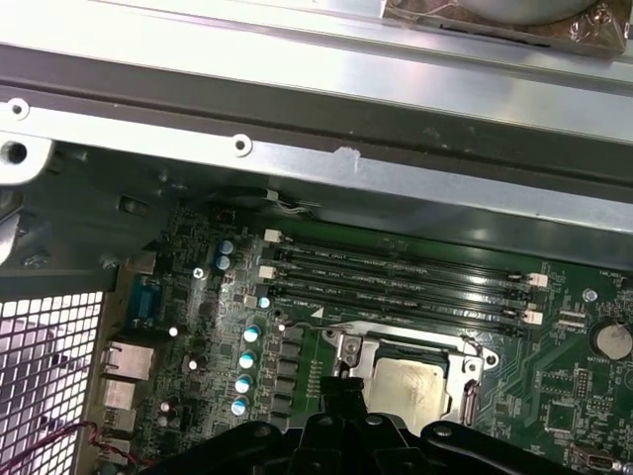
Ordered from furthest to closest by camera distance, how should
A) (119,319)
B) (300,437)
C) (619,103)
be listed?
(619,103), (119,319), (300,437)

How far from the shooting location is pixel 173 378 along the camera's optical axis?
0.227 metres

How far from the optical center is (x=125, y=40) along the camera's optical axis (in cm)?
26.3

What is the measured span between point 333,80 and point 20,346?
224 mm

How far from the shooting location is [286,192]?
0.190m

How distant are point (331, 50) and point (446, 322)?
0.623ft

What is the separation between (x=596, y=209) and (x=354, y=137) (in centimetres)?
5.4

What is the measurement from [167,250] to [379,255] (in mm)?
124

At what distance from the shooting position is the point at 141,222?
0.165 metres

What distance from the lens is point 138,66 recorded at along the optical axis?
0.085 meters

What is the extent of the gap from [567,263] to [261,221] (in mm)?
178

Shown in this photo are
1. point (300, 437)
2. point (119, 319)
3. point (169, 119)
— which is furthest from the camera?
point (119, 319)

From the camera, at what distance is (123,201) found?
14.6cm

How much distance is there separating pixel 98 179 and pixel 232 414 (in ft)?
0.514

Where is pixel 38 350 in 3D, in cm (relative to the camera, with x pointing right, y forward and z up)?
(-10.9, 15.3, -4.3)

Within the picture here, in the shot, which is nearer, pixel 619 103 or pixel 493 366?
pixel 493 366

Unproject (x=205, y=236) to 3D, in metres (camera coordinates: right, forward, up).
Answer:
(-0.064, 0.232, 0.003)

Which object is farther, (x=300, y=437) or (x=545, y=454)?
(x=545, y=454)

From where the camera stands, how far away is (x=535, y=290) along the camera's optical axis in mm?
211

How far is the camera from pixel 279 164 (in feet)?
0.276

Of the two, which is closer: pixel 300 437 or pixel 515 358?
pixel 300 437

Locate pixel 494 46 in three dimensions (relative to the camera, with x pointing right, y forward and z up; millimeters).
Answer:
(121, 261, 131)

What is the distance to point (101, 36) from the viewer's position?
26.3 cm
